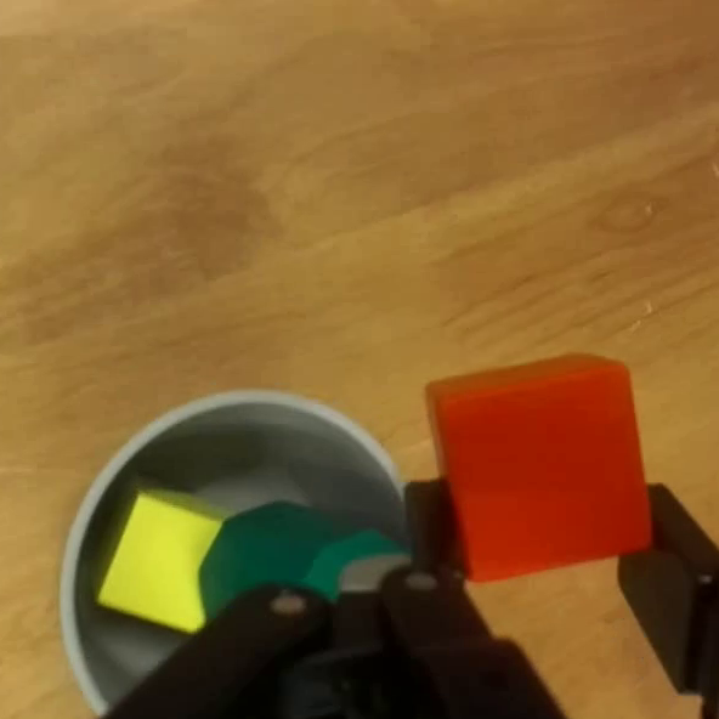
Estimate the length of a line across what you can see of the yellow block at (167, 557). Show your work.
Real span ≈ 3.2 cm
Edge pixels: (146, 621), (187, 498)
Apparent span = √((187 − 146)² + (621 − 498)²) = 130 px
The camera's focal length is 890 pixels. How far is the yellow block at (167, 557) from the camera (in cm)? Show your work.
Distance = focal length × real span / apparent span = 890 × 3.2 / 130 = 21.9 cm
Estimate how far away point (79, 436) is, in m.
0.24
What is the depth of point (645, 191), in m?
0.33
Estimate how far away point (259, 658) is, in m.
0.11
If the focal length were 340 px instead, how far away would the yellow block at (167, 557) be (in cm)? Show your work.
Distance = focal length × real span / apparent span = 340 × 3.2 / 130 = 8.4 cm
